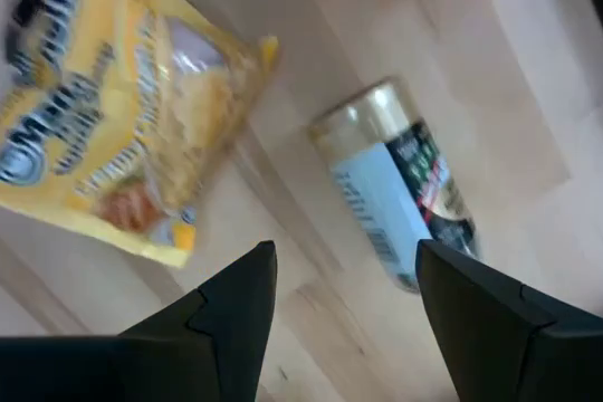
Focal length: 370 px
Centering the claw on the yellow packet means moving it one hundred seven millimetres left and twenty-seven millimetres up.
The along-axis distance from the fingertips to the yellow packet works out to seventy-four millimetres.
